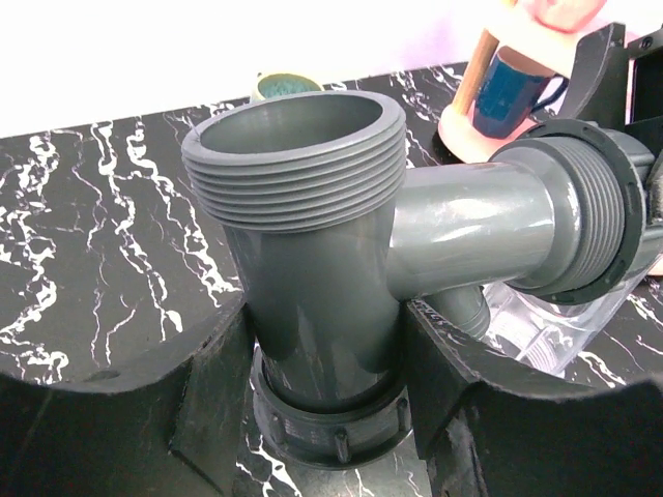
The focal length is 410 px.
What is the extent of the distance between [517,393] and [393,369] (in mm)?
72

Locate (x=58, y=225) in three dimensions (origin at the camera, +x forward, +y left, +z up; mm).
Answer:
(436, 299, 30)

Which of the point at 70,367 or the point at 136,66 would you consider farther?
the point at 136,66

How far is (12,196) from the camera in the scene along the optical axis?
45.1 centimetres

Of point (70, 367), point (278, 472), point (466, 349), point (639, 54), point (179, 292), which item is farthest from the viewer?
point (179, 292)

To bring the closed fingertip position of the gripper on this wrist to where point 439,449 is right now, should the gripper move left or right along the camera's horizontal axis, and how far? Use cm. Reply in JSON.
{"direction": "right", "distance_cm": 2.7}

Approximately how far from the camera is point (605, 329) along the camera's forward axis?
46.2 cm

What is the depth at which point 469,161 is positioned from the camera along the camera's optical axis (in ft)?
1.94

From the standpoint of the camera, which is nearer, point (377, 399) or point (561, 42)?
point (377, 399)

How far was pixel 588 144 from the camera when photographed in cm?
14.0

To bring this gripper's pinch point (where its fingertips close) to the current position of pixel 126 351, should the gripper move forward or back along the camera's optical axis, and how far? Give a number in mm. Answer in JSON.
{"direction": "forward", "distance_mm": 214}

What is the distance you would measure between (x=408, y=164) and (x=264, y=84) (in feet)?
0.76

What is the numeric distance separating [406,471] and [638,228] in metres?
0.29

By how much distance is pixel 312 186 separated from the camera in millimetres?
85

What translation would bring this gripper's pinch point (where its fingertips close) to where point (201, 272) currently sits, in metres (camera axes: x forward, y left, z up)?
(0.277, 0.137, -0.002)

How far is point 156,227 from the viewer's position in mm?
454

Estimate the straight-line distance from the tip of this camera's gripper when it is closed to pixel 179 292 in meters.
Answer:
0.30

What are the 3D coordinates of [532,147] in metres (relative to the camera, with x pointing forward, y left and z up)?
(0.144, -0.072, 0.038)

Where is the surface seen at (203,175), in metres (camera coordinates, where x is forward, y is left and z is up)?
(0.089, 0.029, 0.017)

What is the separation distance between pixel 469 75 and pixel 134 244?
20.82 inches

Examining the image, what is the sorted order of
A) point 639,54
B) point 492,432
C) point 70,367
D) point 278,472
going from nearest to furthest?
1. point 492,432
2. point 639,54
3. point 278,472
4. point 70,367

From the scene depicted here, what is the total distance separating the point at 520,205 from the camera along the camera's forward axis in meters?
0.13

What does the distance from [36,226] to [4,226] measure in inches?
1.19

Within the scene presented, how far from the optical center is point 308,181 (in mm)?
84

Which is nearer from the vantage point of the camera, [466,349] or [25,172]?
[466,349]

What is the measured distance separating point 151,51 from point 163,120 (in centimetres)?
9.0

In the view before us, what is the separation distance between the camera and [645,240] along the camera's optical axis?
13.0 cm
